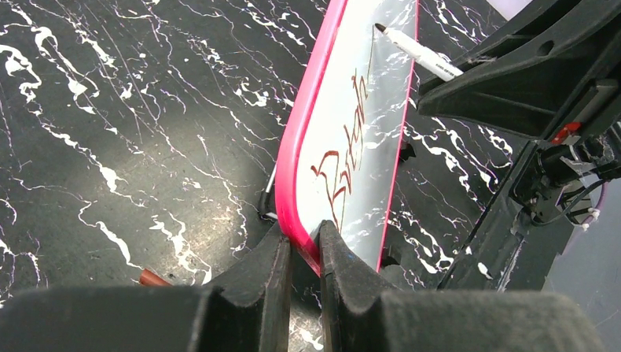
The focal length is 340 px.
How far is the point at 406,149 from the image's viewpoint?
0.457 metres

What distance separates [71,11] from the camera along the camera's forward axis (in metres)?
0.391

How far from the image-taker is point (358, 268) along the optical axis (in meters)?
0.089

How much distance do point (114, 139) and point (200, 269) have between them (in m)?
0.164

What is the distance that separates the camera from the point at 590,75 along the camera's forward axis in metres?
0.174

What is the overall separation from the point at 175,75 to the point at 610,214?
2.297 feet

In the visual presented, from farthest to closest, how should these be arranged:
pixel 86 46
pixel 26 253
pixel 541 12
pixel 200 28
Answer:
pixel 200 28
pixel 86 46
pixel 26 253
pixel 541 12

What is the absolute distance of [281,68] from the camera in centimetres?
45.4

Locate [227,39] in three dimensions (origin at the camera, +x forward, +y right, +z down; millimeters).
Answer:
(443, -108, -176)

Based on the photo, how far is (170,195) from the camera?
35.1 centimetres

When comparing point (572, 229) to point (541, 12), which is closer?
point (541, 12)

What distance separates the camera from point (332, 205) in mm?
156

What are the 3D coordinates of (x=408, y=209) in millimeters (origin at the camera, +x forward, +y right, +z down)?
(436, 126, 44)

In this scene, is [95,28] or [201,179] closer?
[201,179]

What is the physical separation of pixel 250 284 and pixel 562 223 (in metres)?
0.594

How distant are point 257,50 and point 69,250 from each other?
0.314m

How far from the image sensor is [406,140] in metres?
0.474
